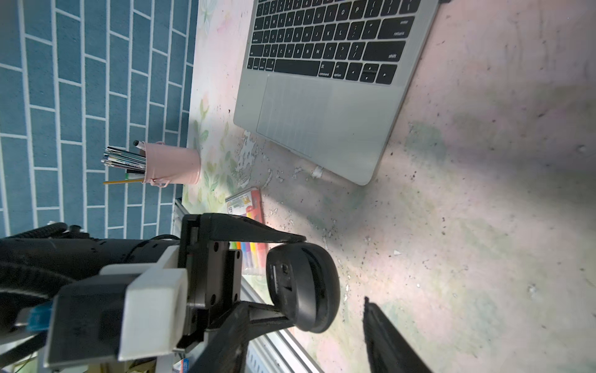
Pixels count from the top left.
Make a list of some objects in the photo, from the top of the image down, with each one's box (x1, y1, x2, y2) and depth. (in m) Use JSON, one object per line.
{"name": "silver laptop", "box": [234, 0, 439, 185], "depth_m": 0.254}
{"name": "pink bucket", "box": [143, 142, 201, 188], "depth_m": 0.499}

